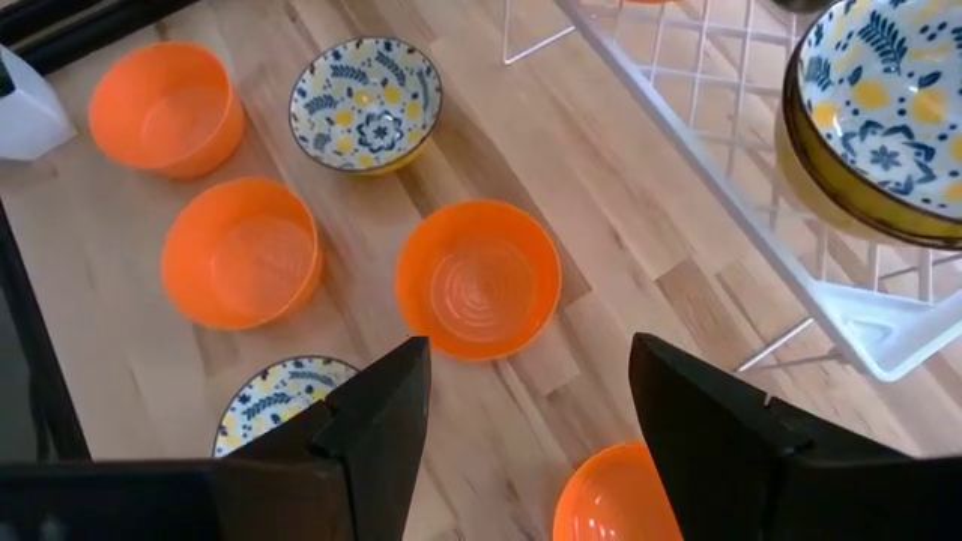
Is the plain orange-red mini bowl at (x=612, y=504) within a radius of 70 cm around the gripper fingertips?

yes

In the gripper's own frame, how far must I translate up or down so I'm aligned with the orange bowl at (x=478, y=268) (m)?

0.081 m down

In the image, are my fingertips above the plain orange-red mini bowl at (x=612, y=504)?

yes

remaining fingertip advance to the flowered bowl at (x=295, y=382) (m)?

about 0.208 m

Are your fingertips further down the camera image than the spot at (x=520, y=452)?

no

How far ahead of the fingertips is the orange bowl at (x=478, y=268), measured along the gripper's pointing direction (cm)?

about 27.9 cm

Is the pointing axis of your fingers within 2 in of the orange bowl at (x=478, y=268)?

no

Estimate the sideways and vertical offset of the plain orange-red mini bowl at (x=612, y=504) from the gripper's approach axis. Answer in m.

0.076 m right; 0.224 m down

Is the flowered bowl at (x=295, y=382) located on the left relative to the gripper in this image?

yes

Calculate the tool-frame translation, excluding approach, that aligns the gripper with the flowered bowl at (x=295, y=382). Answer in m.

0.154 m left; 0.144 m down

